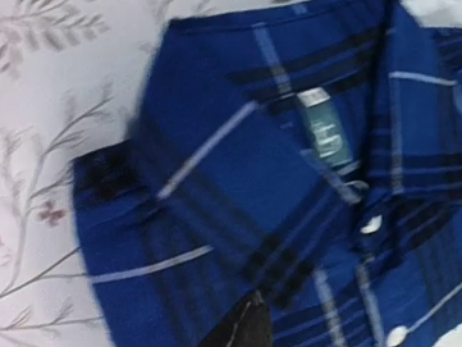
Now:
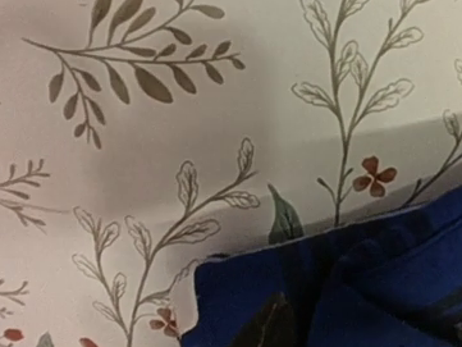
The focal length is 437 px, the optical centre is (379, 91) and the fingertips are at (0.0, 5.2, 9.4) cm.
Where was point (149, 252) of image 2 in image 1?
[41, 155]
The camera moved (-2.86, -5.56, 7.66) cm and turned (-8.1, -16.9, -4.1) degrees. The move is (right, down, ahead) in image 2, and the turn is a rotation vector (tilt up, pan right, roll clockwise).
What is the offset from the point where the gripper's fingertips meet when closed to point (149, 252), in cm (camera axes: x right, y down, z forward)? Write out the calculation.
In image 1: (41, 155)
Lens distortion: large, but it has little effect on this depth
With the camera's turn undone = (41, 155) rotated by (8.1, 16.9, 4.1) degrees = (213, 71)
Parallax in y = 71 - 252 = -181 px
Pixels from centre = 71 - 91 = -20 px
Depth = (focal length × move down - pixels from centre × move ahead) / parallax = (437 × (-5.56) - (-20) × 7.66) / (-181) = (-2429.72 - (-153.2)) / (-181) = -2276.52 / (-181) = 12.6 cm
Right of the camera ≈ -7.8 cm
Down from the camera ≈ 5.4 cm
Offset = (right, down, depth) - fingertips = (-7.8, 5.4, 12.6) - (0.0, 5.2, 9.4) = (-7.8, 0.2, 3.2) cm
Would closing now pinch that exact spot? no
